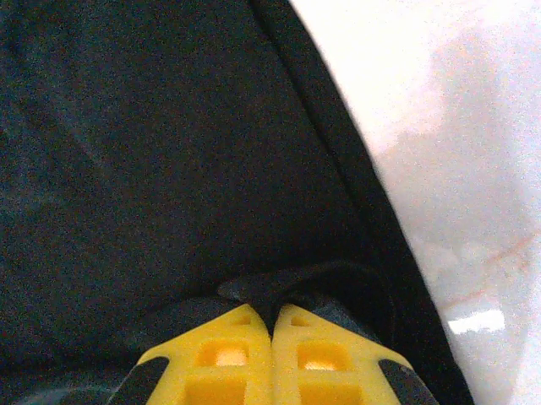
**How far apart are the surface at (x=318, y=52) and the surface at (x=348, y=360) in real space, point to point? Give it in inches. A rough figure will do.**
4 in

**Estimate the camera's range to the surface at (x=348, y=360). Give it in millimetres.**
66 mm

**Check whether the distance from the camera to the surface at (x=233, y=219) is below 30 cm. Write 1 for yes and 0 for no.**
1

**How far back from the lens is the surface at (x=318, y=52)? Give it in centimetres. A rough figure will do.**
11 cm

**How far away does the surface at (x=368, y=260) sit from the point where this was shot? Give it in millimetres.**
126 mm

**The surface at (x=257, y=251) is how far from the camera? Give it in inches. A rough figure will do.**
5 in

